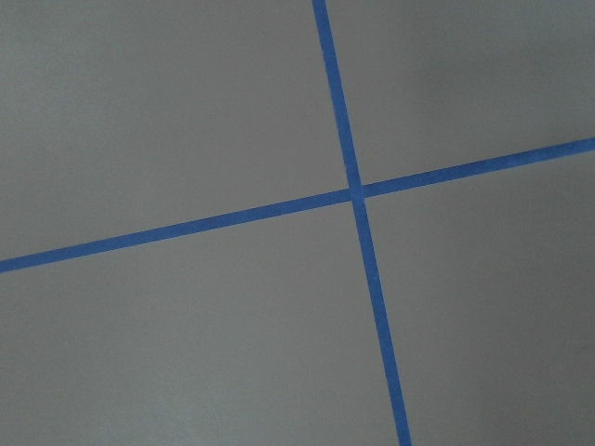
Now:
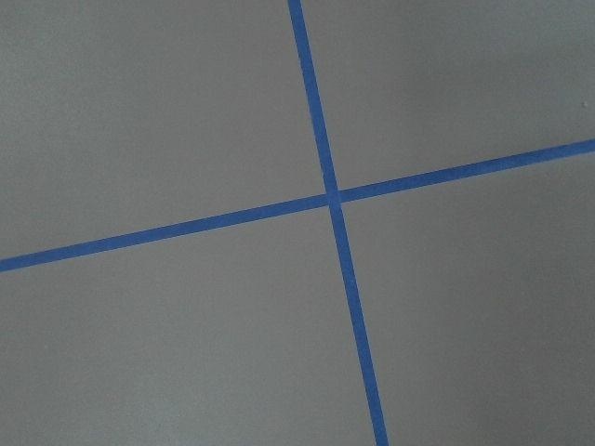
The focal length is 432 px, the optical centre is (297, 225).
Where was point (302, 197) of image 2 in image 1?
[324, 192]
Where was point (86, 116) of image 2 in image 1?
[105, 110]
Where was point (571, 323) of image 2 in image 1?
out of view
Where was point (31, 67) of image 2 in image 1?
[48, 60]
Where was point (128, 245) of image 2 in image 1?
[147, 241]
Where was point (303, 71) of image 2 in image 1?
[326, 62]
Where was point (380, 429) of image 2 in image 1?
[404, 429]
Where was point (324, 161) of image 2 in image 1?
[347, 155]
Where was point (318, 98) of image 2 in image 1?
[341, 90]
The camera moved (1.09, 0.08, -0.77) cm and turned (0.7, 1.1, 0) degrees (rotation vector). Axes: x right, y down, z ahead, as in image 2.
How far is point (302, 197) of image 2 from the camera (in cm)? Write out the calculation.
In image 1: (324, 192)
Lens distortion: small
With the camera's turn undone = (324, 192) rotated by (-0.7, -1.1, 0) degrees = (316, 197)
Parallax in x = 316 - 302 = 14 px
Pixels from centre = 316 - 297 = 19 px
Depth = (focal length × move right - pixels from centre × move ahead) / parallax = (432 × 1.09 - 19 × (-0.77)) / 14 = (470.88 - (-14.63)) / 14 = 485.51 / 14 = 34.7 cm
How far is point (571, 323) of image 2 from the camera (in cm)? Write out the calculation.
In image 1: out of view, so can't triangulate
Depth by eye ≈ 34.4 cm
